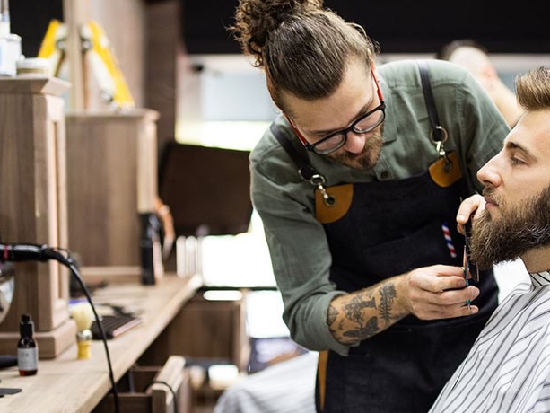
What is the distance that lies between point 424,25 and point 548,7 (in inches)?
28.6

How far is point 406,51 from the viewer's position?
501cm

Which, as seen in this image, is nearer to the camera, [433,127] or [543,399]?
[543,399]

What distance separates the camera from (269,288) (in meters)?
3.69

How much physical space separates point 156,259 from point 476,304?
5.43 feet

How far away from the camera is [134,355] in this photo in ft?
6.65

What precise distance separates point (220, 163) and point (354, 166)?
2.46 metres

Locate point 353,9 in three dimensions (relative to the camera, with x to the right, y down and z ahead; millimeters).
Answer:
(464, -1154, 4976)

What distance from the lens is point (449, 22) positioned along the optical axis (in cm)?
497

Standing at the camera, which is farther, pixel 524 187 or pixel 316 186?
pixel 316 186

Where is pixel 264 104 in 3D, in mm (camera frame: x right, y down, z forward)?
(-83, -795, 6642)

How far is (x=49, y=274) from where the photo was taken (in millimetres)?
1928

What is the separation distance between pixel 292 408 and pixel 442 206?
42.9 inches

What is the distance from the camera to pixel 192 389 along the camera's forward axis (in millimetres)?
2992

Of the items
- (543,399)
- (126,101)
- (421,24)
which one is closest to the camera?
(543,399)

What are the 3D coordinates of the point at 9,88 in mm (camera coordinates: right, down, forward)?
(-579, -257, 1871)

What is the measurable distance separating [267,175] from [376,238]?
27 centimetres

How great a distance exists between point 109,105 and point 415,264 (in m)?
2.07

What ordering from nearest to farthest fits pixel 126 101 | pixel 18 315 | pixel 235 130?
pixel 18 315
pixel 126 101
pixel 235 130

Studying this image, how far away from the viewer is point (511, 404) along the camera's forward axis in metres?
1.44

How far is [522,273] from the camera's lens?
2349mm

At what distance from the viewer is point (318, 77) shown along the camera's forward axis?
150 centimetres

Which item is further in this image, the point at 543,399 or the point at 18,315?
the point at 18,315
